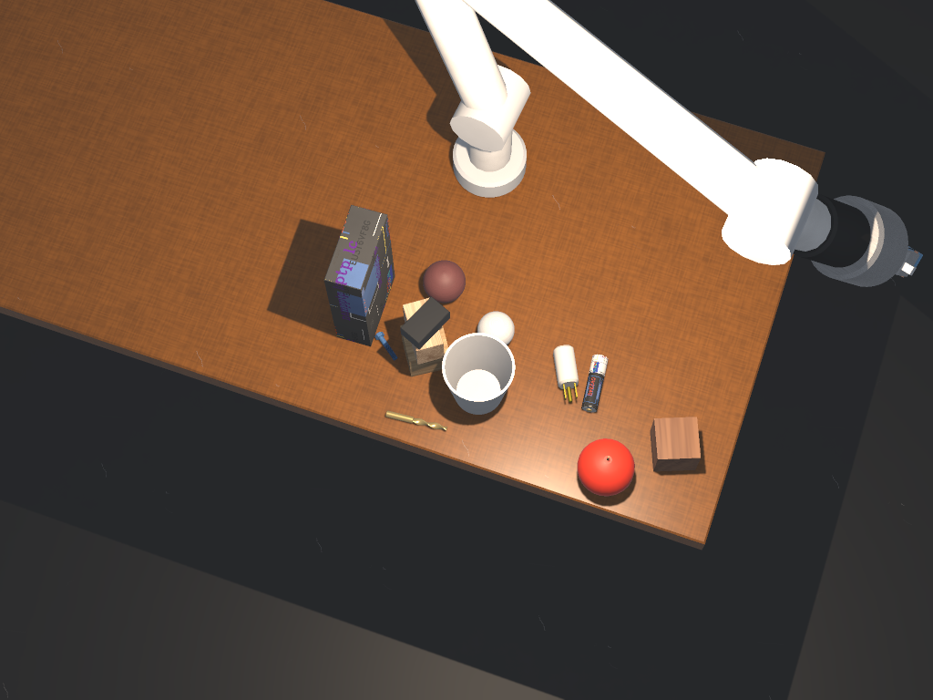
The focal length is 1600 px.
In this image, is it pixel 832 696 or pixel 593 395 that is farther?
pixel 832 696

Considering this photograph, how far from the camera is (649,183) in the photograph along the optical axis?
1933 millimetres

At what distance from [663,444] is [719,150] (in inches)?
16.43

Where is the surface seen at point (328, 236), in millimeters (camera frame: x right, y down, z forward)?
(-165, -135, 1911)

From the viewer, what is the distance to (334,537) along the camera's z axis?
2577mm

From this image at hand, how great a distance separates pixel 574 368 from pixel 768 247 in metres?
0.409

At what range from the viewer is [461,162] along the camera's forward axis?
1.906m

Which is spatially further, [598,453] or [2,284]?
[2,284]

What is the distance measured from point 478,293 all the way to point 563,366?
0.473ft

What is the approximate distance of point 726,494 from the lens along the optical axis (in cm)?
259.8

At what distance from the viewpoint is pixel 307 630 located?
2524 mm

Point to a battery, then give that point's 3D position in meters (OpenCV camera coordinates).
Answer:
(594, 383), at (0.146, 0.038, 1.824)

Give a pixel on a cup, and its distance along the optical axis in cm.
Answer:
(478,372), 184.5 cm

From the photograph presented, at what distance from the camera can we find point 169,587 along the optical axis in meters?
2.550

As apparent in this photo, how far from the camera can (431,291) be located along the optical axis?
6.058 ft

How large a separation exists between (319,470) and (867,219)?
126.5 cm

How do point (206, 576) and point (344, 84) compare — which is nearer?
point (344, 84)

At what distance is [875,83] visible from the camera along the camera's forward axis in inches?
112.71

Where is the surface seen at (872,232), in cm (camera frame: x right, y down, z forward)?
(39.6, -11.4, 156.6)
